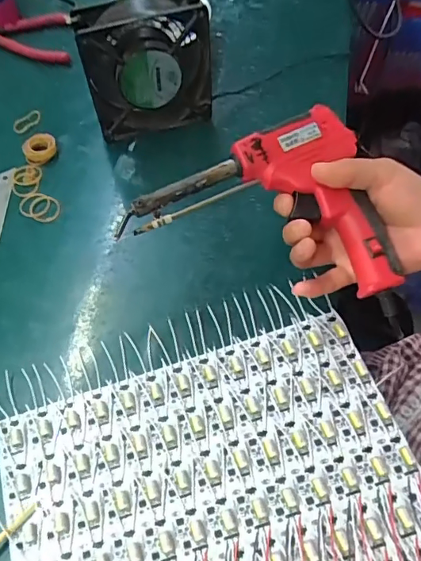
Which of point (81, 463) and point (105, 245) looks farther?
point (105, 245)

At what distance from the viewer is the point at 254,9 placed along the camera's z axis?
2.043ft

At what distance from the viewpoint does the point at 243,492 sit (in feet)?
1.062

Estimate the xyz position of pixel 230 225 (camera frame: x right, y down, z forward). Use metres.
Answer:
(0.018, -0.051, 0.453)

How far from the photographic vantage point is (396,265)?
34.8cm

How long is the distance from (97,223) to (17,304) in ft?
0.355

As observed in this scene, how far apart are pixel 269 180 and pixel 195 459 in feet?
0.712

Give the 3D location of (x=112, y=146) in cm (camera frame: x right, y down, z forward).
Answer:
(-10.7, -14.5, 52.0)

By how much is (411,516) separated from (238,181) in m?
0.268

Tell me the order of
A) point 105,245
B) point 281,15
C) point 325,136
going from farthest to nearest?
1. point 281,15
2. point 105,245
3. point 325,136

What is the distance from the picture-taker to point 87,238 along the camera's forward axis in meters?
0.451

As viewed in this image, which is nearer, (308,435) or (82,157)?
(308,435)

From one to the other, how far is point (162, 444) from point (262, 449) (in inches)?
2.96

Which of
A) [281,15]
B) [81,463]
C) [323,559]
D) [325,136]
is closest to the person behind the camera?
[323,559]

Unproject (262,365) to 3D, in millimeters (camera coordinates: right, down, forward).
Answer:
(42, 69, 374)

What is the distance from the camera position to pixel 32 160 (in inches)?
19.56

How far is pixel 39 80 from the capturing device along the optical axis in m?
0.559

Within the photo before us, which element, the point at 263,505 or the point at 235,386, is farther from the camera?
the point at 235,386

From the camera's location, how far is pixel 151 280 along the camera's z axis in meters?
0.420

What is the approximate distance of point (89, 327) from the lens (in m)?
0.401

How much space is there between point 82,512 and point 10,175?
34.3 centimetres

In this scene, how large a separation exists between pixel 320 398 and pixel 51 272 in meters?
0.266

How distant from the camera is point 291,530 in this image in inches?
12.17
